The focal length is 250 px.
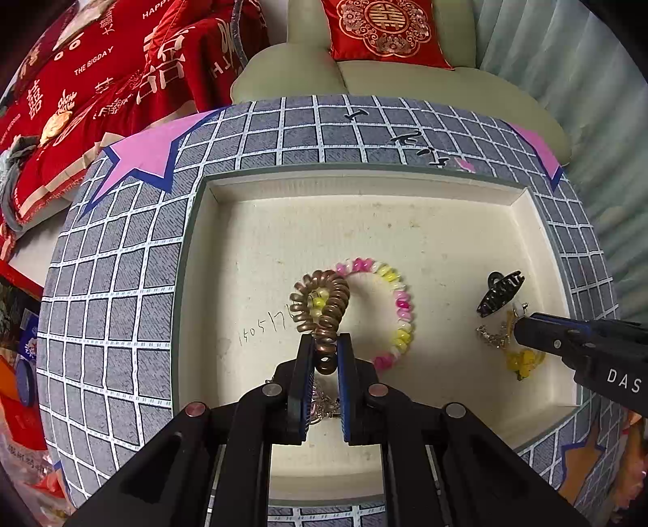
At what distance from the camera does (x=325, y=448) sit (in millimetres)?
127

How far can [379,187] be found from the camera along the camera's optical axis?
0.607 ft

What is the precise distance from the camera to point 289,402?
0.075m

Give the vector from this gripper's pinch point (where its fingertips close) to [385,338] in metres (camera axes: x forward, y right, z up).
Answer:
(0.021, 0.037, -0.004)

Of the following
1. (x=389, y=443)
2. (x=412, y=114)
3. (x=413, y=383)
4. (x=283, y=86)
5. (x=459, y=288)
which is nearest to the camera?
(x=389, y=443)

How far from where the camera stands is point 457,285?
16.7 cm

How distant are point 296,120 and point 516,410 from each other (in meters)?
0.346

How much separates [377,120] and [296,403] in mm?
282

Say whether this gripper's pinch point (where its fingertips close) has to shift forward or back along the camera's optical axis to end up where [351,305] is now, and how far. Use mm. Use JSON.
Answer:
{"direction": "forward", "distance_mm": 28}

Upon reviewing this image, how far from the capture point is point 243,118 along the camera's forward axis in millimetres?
238

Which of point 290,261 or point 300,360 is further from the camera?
point 290,261

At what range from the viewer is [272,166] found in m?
0.163

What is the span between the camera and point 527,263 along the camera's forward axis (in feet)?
0.587

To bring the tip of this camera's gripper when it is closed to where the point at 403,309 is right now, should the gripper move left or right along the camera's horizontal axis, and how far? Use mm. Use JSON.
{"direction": "right", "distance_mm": 50}

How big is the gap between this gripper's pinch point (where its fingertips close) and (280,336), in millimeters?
36

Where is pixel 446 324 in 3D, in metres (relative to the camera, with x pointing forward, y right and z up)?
(0.156, 0.082, -0.032)

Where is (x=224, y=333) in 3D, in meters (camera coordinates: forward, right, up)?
(0.150, -0.066, -0.036)

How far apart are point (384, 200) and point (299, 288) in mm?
102

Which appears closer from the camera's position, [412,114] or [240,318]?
[240,318]

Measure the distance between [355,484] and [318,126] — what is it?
0.312 m

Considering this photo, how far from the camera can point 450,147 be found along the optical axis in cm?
22.8

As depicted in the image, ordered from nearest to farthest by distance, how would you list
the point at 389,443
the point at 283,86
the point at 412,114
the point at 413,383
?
1. the point at 389,443
2. the point at 413,383
3. the point at 412,114
4. the point at 283,86

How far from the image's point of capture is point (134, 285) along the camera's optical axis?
0.535 feet

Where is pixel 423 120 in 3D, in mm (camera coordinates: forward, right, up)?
(244, 117, 191)

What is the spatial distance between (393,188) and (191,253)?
0.157 metres

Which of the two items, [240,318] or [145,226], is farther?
[145,226]

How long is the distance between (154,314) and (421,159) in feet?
0.904
